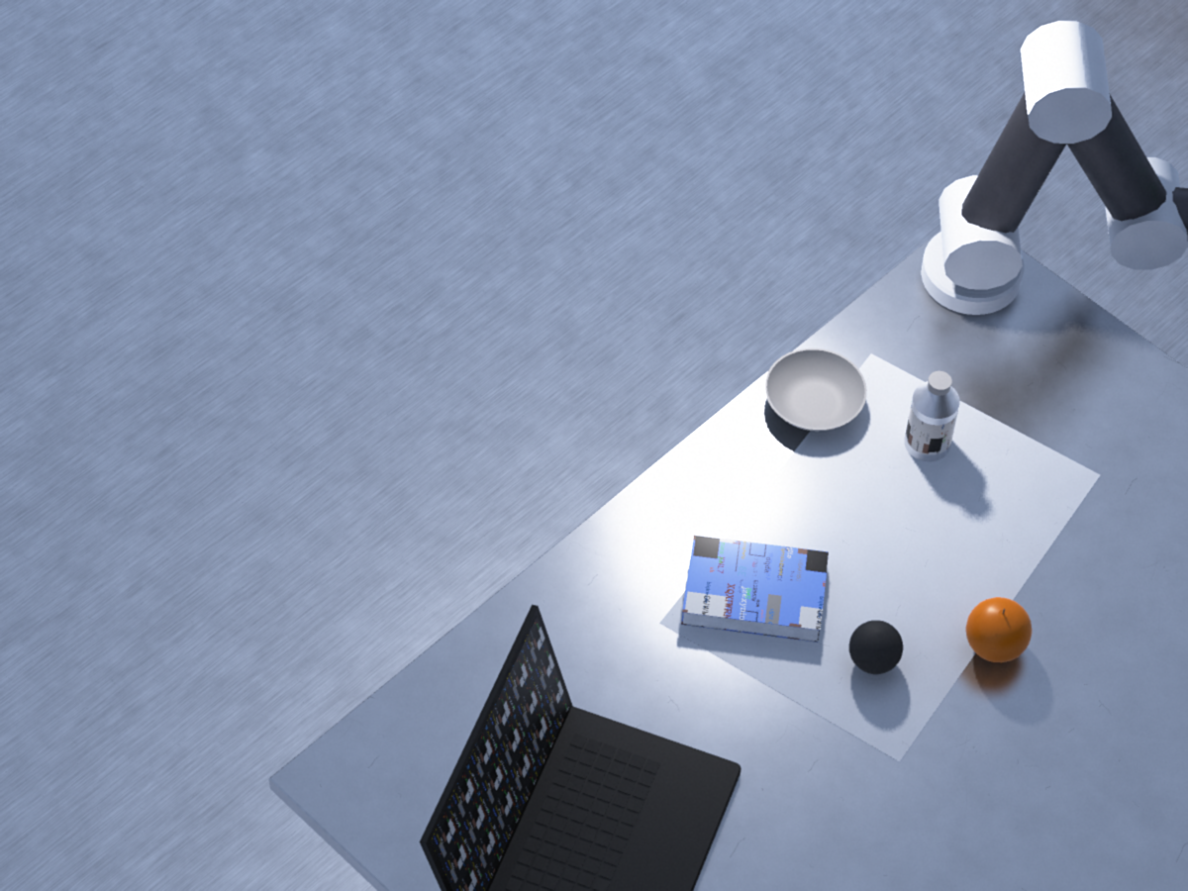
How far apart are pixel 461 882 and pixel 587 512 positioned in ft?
4.17

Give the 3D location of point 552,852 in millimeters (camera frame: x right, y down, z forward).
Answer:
(-49, 481, 3328)

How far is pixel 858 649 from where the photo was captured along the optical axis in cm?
345.8

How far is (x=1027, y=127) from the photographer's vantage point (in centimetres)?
358.9

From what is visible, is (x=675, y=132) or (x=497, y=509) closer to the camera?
(x=497, y=509)

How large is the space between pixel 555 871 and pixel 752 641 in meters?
0.41

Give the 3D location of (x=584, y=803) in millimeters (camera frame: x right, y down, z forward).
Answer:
(-11, 428, 3368)

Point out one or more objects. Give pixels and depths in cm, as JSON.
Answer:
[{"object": "bottle", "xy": [932, 418], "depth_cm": 361.4}, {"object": "book", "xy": [755, 588], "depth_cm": 353.3}]

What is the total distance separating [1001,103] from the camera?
16.240 feet

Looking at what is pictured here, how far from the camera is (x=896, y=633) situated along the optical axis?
346.7 centimetres

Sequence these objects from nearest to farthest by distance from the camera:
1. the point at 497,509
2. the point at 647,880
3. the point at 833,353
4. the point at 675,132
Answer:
the point at 647,880, the point at 833,353, the point at 497,509, the point at 675,132

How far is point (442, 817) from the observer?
3.14 meters

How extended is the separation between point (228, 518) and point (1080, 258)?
4.910ft

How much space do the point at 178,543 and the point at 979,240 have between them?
1.39 metres

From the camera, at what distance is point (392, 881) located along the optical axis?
10.878 ft

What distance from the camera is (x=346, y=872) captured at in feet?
13.26

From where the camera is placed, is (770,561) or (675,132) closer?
(770,561)

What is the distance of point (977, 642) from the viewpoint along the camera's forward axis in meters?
3.47
